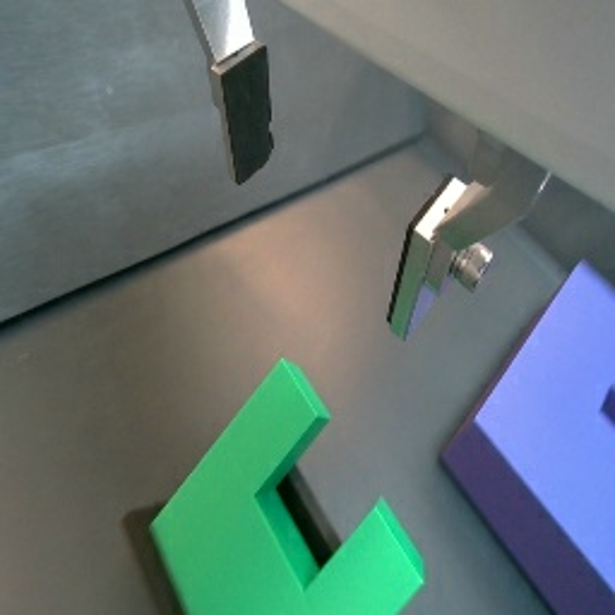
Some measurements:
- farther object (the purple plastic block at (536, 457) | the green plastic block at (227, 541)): the purple plastic block
